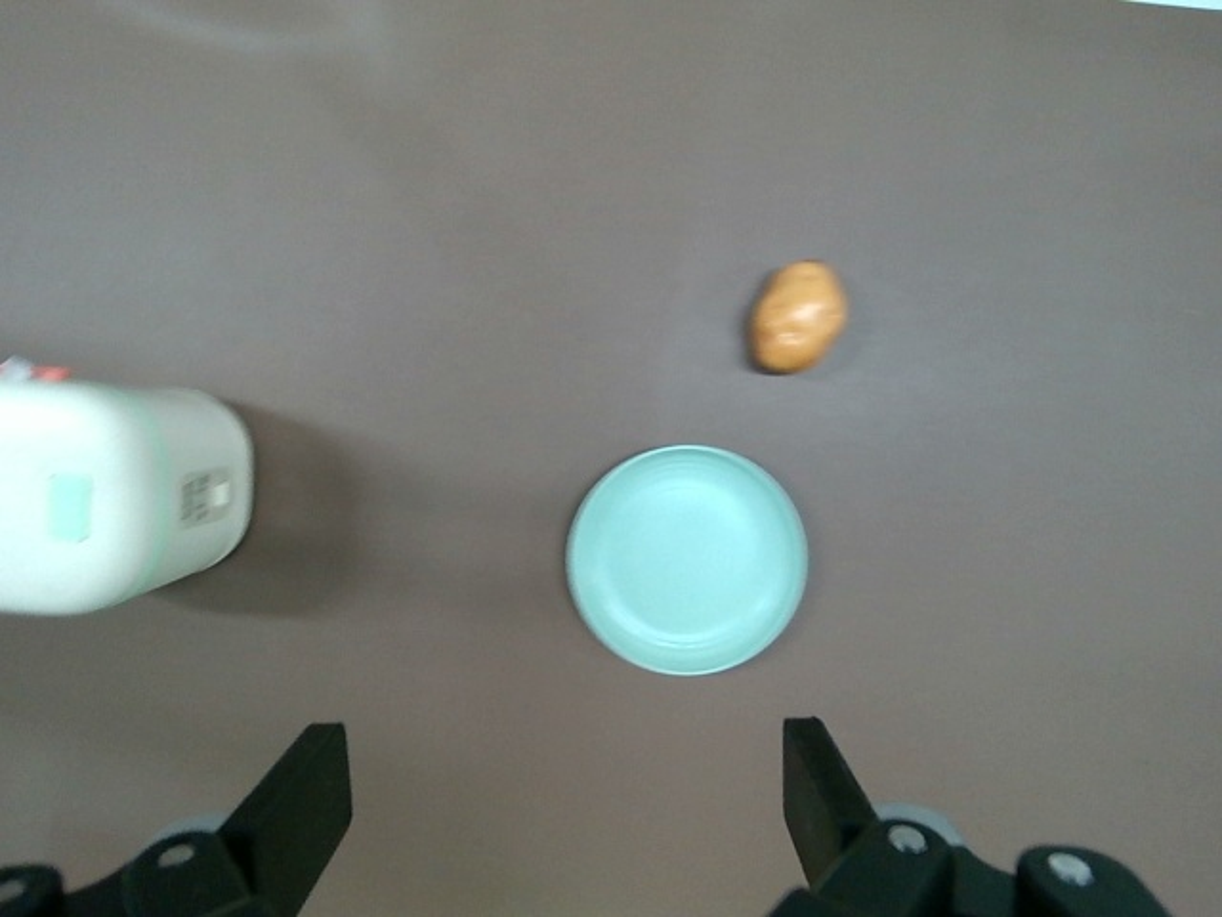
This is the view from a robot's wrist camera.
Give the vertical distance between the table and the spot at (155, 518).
15.1 cm
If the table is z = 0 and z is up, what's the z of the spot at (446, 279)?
0.0 cm
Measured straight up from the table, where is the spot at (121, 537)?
17.5 cm
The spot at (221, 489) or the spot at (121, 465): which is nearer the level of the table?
the spot at (221, 489)
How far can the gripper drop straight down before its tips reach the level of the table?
49.5 cm
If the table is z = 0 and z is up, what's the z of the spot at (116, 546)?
17.6 cm
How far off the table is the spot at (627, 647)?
1.5 cm
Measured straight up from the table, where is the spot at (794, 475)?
0.0 cm
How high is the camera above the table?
64.5 cm
